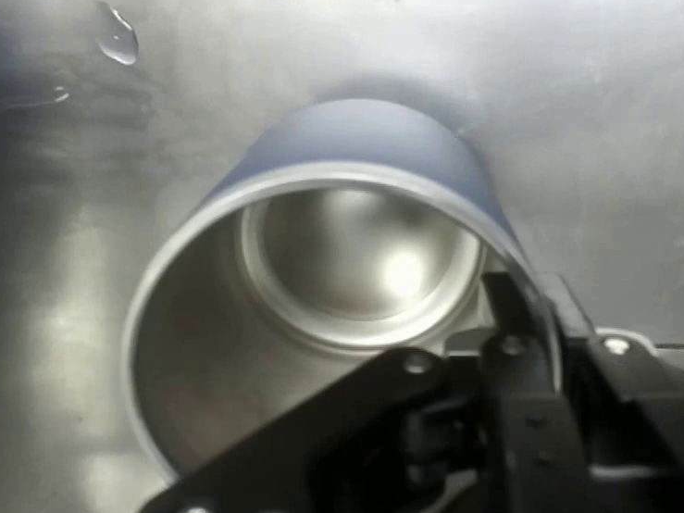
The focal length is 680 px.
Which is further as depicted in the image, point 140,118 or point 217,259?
point 140,118

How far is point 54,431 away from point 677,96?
11.10 inches

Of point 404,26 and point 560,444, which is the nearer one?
point 560,444

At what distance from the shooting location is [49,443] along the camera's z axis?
12.13 inches

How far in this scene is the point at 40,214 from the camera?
0.888ft

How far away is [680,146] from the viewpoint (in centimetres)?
22.4

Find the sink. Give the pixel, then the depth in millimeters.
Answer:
(647,86), 219 millimeters

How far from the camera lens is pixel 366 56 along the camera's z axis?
0.234 meters

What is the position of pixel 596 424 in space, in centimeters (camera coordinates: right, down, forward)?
(4.7, 3.1, 12.3)

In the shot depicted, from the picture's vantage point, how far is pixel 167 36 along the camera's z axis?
0.244 m

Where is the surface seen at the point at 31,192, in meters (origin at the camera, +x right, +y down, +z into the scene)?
(-0.116, -0.024, 0.267)

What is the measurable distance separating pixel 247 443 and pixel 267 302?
0.115 metres

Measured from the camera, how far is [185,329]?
0.177 m

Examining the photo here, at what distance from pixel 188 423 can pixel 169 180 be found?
0.398ft

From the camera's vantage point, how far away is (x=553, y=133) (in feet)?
0.760

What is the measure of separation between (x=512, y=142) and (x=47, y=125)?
0.555 feet

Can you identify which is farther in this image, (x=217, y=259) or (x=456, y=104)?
(x=456, y=104)

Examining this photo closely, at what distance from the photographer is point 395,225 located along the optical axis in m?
0.226
